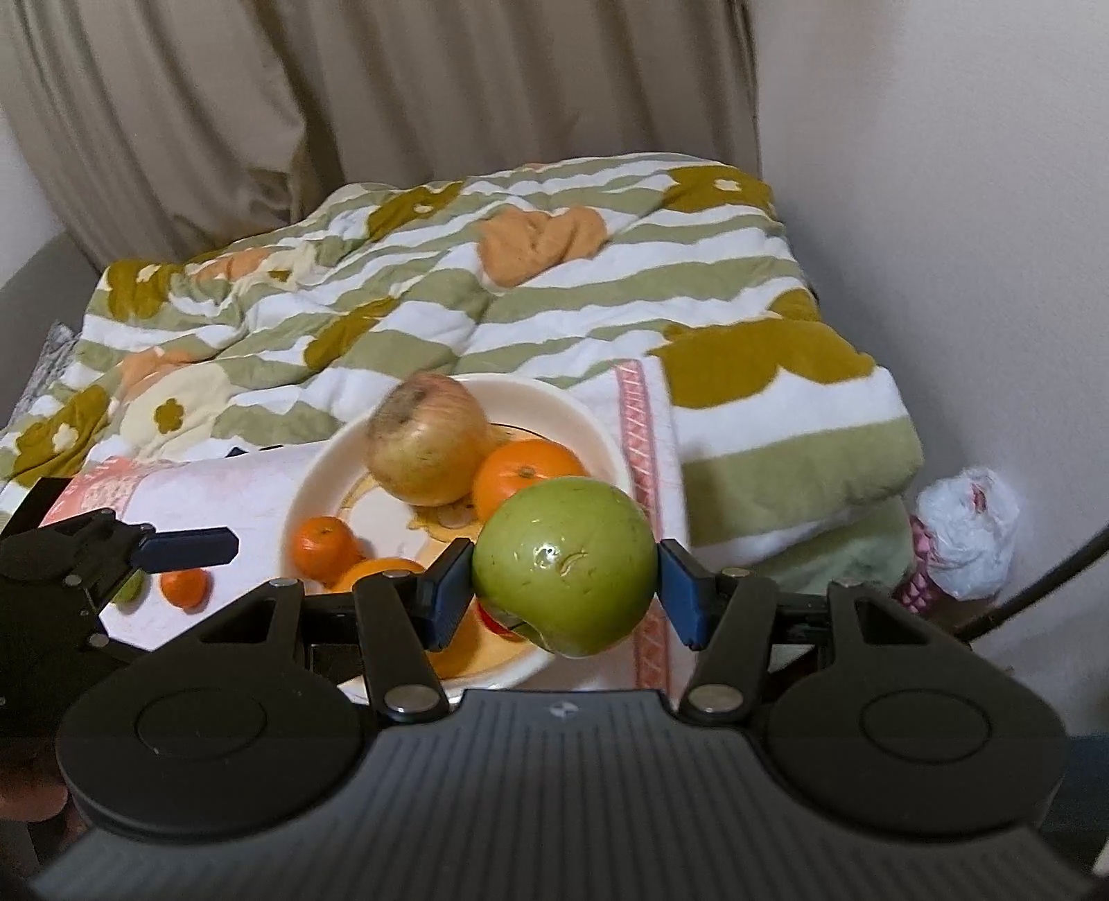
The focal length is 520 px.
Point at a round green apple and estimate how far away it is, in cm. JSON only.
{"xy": [568, 555], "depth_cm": 11.5}
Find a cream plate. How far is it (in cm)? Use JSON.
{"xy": [529, 408], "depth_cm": 30.5}
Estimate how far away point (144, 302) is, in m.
0.884
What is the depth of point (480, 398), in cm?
31.6
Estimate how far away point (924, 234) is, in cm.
53.4
